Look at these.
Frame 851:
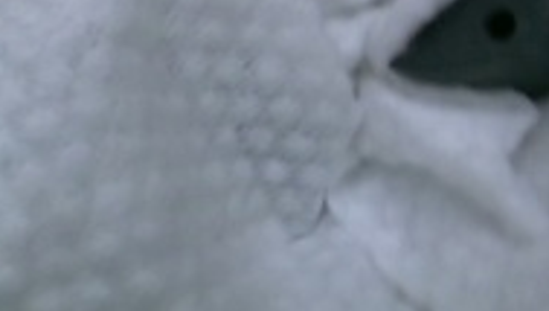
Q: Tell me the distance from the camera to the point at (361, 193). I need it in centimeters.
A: Around 6 cm.
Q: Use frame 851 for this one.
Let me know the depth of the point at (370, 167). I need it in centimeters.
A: Around 6 cm.
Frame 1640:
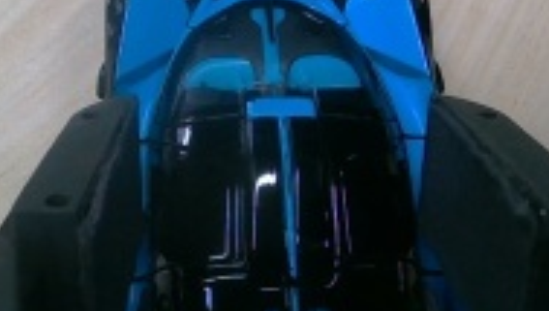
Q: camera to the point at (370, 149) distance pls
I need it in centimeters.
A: Around 10 cm.
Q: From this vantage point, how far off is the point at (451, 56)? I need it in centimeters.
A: Around 16 cm.
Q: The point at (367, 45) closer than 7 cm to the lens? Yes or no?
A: No.
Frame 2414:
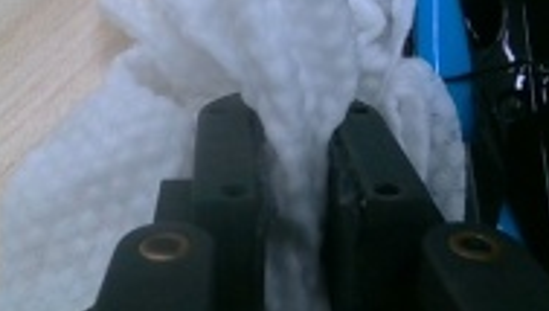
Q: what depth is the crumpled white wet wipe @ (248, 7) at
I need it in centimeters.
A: Around 9 cm.
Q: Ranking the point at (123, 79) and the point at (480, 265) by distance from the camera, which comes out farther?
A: The point at (123, 79).
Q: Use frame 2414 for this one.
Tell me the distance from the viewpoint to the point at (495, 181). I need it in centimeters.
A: Around 10 cm.
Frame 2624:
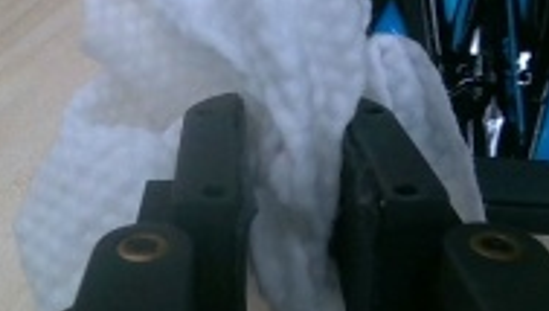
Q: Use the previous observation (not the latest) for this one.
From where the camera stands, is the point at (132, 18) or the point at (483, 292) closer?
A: The point at (483, 292).
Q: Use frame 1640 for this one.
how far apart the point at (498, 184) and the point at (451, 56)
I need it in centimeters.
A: Around 9 cm.
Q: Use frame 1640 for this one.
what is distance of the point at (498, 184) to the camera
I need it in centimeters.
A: Around 7 cm.
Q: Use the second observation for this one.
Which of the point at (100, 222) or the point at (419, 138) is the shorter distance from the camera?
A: The point at (100, 222).
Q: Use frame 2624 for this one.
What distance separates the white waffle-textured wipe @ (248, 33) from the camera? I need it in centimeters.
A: Around 9 cm.
